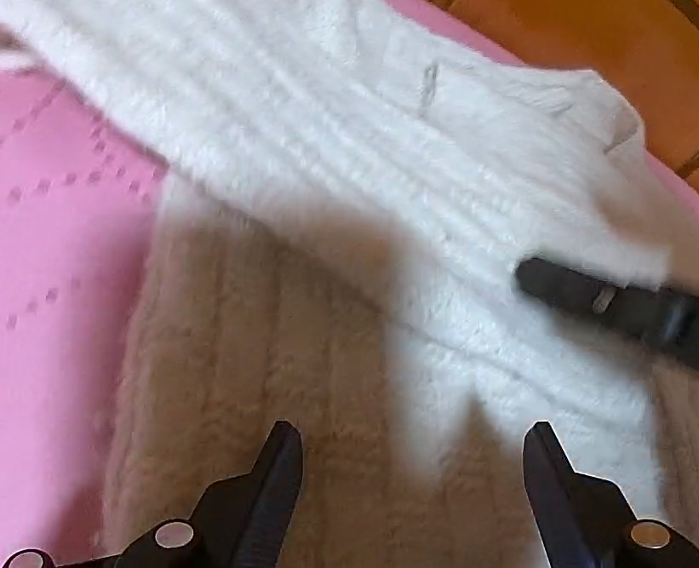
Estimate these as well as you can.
What distance is the white knit sweater at pixel x=331, y=180 from the camera at?
=> 201 mm.
How long would a straight line from point x=348, y=143 to point x=334, y=60 be?
=> 64 mm.
Estimate the distance between the camera and point x=26, y=461.
=> 102 mm.
What's the camera-distance offset of point x=334, y=60 beyond point x=107, y=185?
=> 99 mm.
Find the depth of point x=348, y=143.
=> 219 mm.
Compute the depth of point x=385, y=94 in camera coordinates.
=> 259 mm.
How far is it from the white knit sweater at pixel x=331, y=180 over to point x=26, y=461?
=> 146 mm.
What's the distance from my viewpoint to point x=474, y=290?
=> 208 mm.
